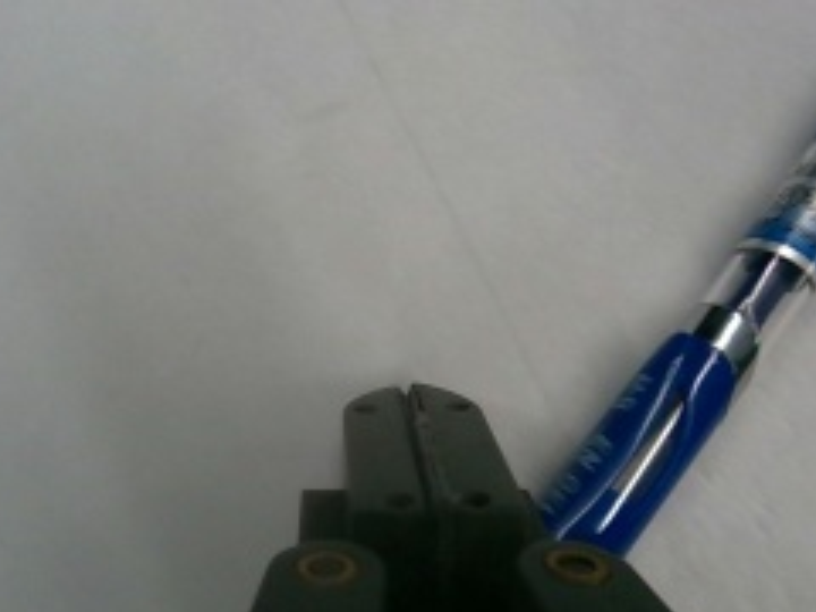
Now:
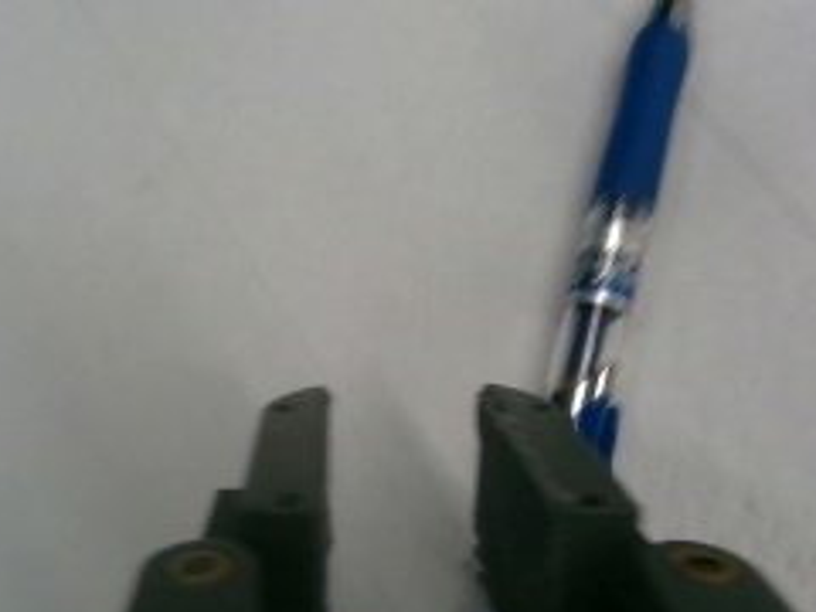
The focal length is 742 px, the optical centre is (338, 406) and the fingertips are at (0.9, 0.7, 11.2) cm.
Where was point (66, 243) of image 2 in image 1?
[217, 177]
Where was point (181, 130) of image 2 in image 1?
[383, 45]
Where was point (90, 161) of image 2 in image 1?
[258, 72]
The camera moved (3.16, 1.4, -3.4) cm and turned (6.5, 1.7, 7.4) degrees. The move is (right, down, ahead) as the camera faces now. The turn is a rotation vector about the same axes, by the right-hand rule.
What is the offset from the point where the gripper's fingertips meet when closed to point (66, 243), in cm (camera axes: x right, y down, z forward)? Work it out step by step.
Same point in image 1: (217, 177)
Lens distortion: small
Corrected for the turn = (217, 177) rotated by (-6.5, -1.7, -7.4) degrees = (175, 284)
Shift in x = 175 - 66 = 109 px
Pixels from centre = 175 - 338 = -163 px
Depth = (focal length * move right - pixels from centre * move ahead) / shift = (742 * 3.16 - (-163) * (-3.4)) / 109 = (2344.72 - 554.2) / 109 = 1790.52 / 109 = 16.4 cm
Right of the camera = (x - centre x) * depth / focal length = (66 - 338) * 16.4 / 742 = -6.0 cm
Down from the camera = (y - centre y) * depth / focal length = (243 - 406) * 16.4 / 742 = -3.6 cm
Offset = (right, down, depth) - fingertips = (-6.0, -3.6, 16.4) - (0.9, 0.7, 11.2) = (-6.9, -4.3, 5.2) cm
Is that point where the fingertips would close? no
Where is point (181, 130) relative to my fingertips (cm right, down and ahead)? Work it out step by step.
Same point in image 1: (383, 45)
Lens distortion: small
Corrected for the turn = (383, 45) rotated by (-6.5, -1.7, -7.4) degrees = (320, 143)
Shift in x = 320 - 181 = 139 px
Pixels from centre = 320 - 338 = -18 px
Depth = (focal length * move right - pixels from centre * move ahead) / shift = (742 * 3.16 - (-18) * (-3.4)) / 139 = (2344.72 - 61.2) / 139 = 2283.52 / 139 = 16.4 cm
Right of the camera = (x - centre x) * depth / focal length = (181 - 338) * 16.4 / 742 = -3.5 cm
Down from the camera = (y - centre y) * depth / focal length = (130 - 406) * 16.4 / 742 = -6.1 cm
Offset = (right, down, depth) - fingertips = (-3.5, -6.1, 16.4) - (0.9, 0.7, 11.2) = (-4.4, -6.8, 5.2) cm
Is that point where the fingertips would close? no
